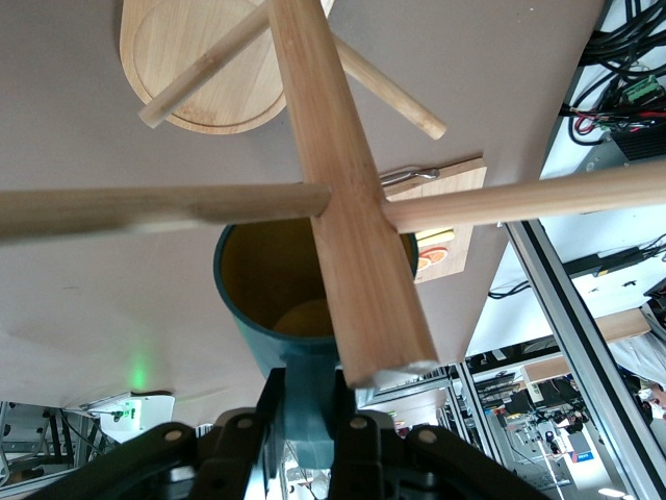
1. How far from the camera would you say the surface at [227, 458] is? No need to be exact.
about 4 in
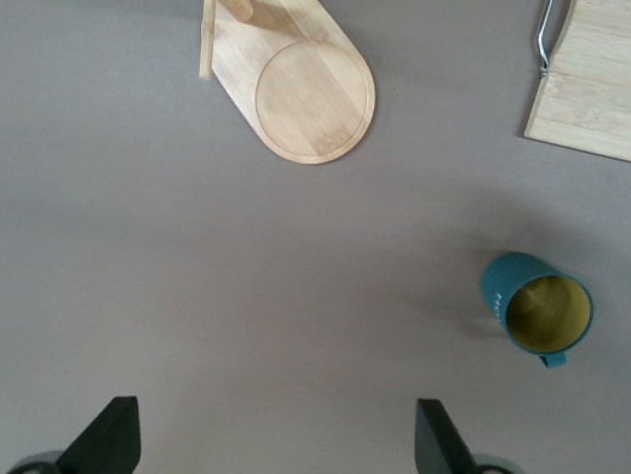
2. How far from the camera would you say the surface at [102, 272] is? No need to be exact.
about 23 in
